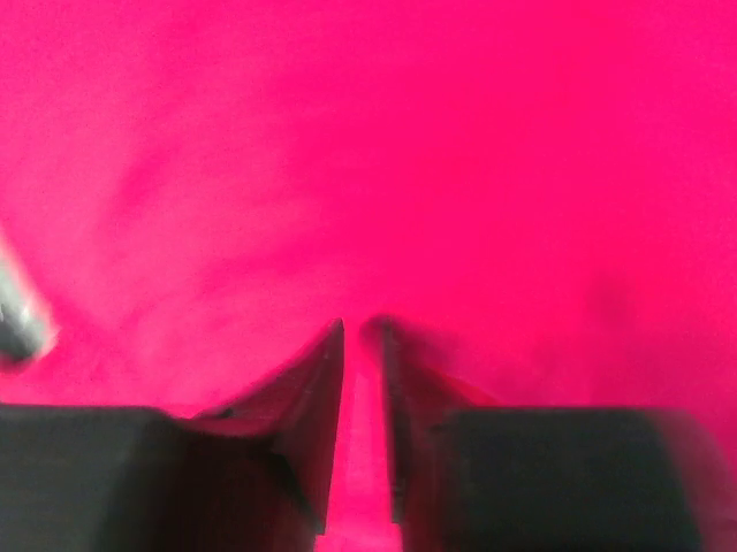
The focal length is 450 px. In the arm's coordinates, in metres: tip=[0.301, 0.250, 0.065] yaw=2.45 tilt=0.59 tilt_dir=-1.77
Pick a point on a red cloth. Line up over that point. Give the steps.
Red cloth: at (232, 175)
Where the gripper would land: (400, 278)
Error right in the image ≈ -0.076 m
Error up in the image ≈ 0.041 m
Image right, in the arm's axes = (cos(yaw), sin(yaw)) = (cos(2.45), sin(2.45)) = (-0.770, 0.638)
Image up, in the arm's axes = (-sin(yaw), cos(yaw)) = (-0.638, -0.770)
Move = error right * image right + error up * image up = -0.076 * (-0.770, 0.638) + 0.041 * (-0.638, -0.770) = (0.032, -0.080) m
Target = tip + move = (0.301, 0.250) + (0.032, -0.080) = (0.333, 0.170) m
Length of the move = sqrt(0.032^2 + (-0.080)^2) = 0.086 m
Lined up to begin with (within 0.02 m)? 0.086 >= 0.02, so no
